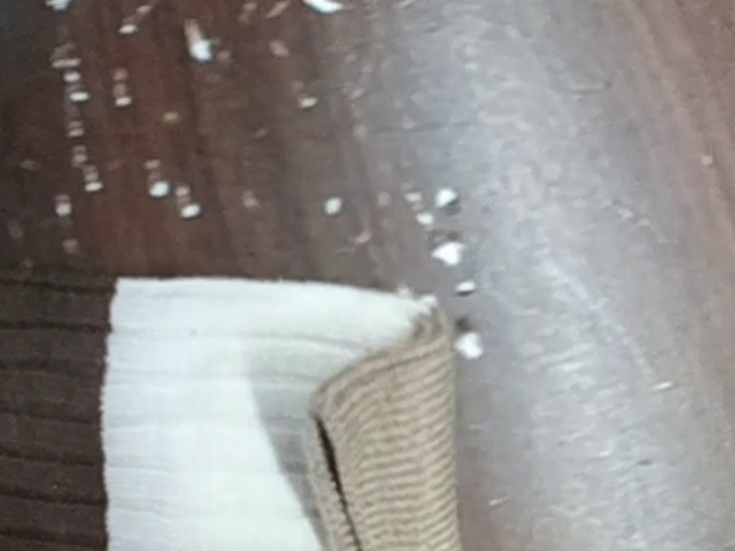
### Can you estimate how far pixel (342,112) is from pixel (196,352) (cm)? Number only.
4.4

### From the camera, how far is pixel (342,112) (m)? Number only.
0.101

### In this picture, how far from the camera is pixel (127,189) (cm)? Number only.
9.8

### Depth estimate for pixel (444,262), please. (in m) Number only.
0.101

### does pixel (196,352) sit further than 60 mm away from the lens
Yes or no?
Yes

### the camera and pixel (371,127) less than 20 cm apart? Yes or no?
Yes

